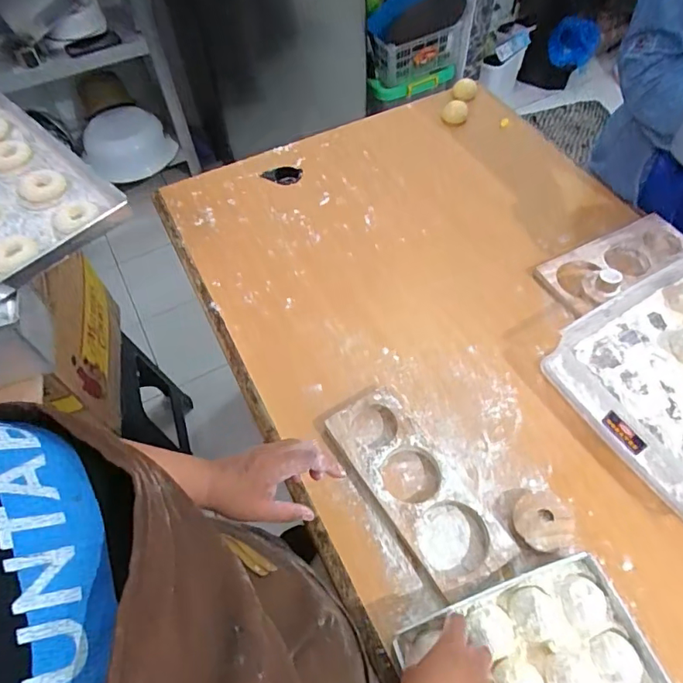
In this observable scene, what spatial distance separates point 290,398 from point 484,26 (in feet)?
5.888

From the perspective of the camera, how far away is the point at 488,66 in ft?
6.547

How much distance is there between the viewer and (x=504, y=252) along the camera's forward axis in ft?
2.644

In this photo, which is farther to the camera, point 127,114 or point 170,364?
point 127,114

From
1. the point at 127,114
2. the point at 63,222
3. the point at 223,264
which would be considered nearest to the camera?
the point at 63,222

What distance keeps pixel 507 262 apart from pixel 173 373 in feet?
3.607

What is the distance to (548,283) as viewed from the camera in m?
0.749

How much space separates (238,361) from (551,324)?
0.452 meters

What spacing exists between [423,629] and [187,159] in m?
1.772

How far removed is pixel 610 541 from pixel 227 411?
1.154 m

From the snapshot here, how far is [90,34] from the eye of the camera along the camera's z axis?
139.5cm

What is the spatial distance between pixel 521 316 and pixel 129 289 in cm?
137.3

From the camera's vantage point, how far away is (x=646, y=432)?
60.6 cm

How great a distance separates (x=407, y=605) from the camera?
1.705 ft

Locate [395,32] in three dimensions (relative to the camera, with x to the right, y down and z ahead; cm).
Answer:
(18.5, -106.3, 169.9)

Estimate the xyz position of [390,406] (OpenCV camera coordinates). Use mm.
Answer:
(62, 83, 625)

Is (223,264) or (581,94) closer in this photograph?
(223,264)

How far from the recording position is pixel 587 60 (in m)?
2.149

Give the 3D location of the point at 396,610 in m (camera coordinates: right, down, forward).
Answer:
(0.057, 0.283, 0.518)

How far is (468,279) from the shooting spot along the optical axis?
0.774 m

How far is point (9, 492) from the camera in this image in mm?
191

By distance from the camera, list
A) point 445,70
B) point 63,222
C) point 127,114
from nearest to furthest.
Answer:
1. point 63,222
2. point 127,114
3. point 445,70

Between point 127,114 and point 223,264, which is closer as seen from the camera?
point 223,264
